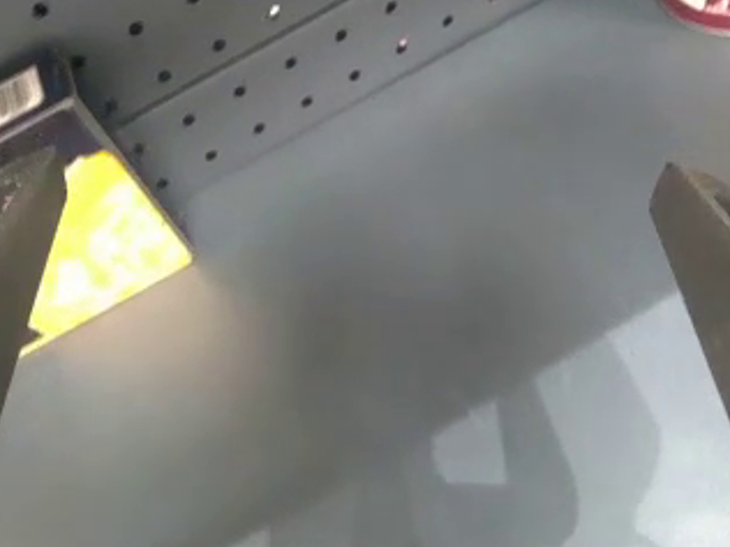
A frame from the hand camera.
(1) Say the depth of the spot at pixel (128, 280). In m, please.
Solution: 0.319 meters
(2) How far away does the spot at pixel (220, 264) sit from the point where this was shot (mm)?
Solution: 328 millimeters
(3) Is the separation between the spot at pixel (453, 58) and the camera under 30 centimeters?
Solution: no
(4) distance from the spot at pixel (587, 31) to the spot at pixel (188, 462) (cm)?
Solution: 25.7 centimeters
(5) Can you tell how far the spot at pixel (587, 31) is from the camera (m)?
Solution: 0.352 meters
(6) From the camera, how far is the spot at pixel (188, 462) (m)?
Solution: 0.283 meters
